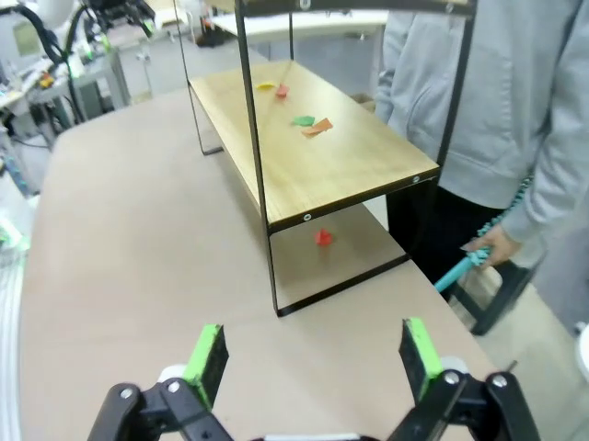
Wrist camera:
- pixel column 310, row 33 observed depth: 1.520 metres
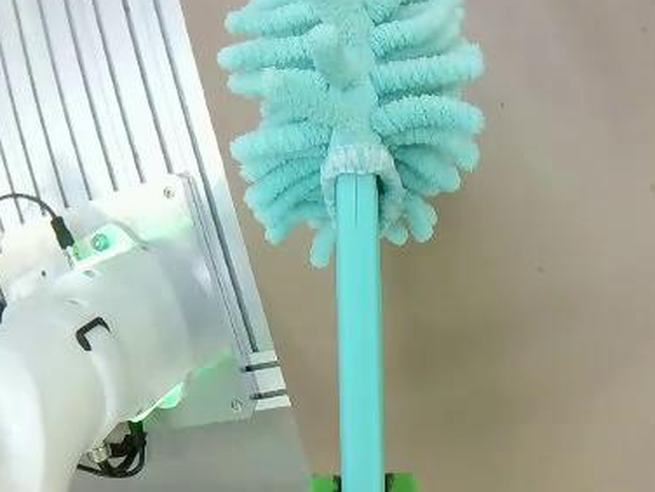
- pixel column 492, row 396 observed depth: 0.402 metres
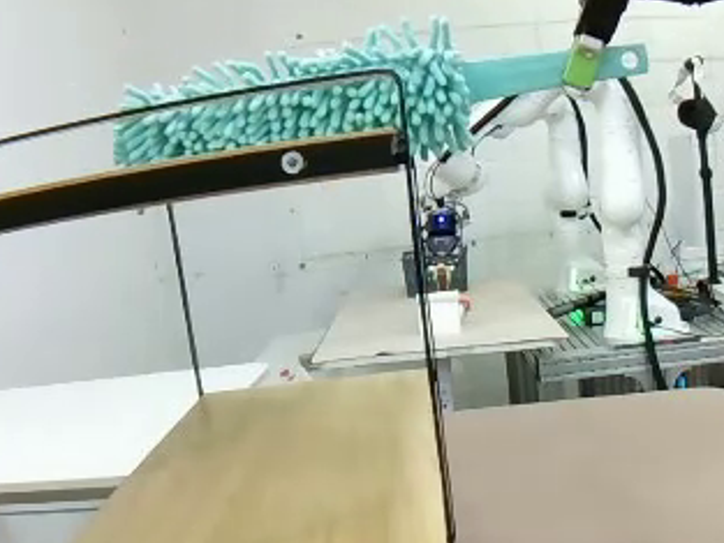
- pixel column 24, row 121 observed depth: 2.440 metres
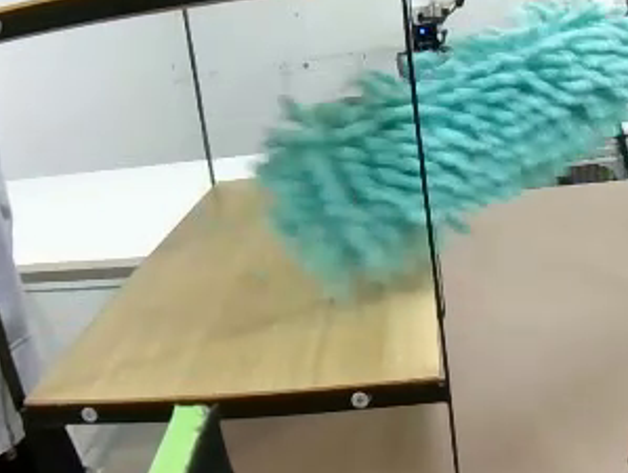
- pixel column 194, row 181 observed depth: 1.443 metres
